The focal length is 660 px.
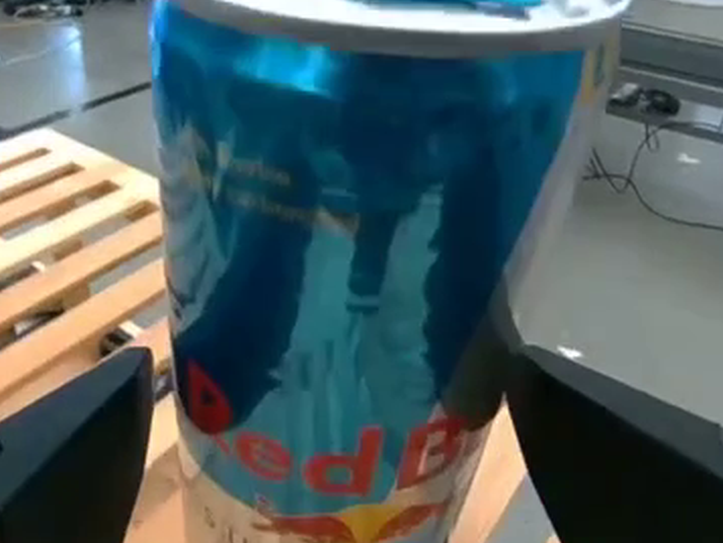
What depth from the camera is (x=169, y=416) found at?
19.0 centimetres

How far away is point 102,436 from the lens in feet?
0.260

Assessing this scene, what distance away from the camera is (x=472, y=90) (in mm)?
66

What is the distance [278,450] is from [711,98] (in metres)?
2.674

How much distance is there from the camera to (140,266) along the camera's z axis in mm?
253

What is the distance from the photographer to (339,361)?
0.269 ft

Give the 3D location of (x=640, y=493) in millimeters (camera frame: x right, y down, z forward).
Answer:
(31, 25, 79)

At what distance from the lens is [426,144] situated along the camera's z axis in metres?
0.068

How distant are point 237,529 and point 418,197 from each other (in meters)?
0.065

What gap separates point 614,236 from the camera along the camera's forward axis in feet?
7.398

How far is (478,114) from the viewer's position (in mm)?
68

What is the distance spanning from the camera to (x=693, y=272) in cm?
212.5

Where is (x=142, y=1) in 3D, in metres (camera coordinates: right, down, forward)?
(-1.409, -1.742, 4.029)

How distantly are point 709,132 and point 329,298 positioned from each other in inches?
112.33

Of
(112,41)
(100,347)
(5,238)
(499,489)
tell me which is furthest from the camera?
(112,41)

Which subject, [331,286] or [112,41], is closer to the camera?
[331,286]

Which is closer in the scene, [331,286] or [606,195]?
[331,286]

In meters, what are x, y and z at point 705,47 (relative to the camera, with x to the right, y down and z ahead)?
(1.122, -0.739, 2.290)

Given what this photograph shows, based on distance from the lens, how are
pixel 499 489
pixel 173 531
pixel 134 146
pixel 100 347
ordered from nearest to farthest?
pixel 173 531 < pixel 499 489 < pixel 100 347 < pixel 134 146

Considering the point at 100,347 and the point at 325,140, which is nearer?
the point at 325,140

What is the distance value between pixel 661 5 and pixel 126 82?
2.427 metres

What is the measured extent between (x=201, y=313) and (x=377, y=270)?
25mm

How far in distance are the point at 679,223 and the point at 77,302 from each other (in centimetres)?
242.9
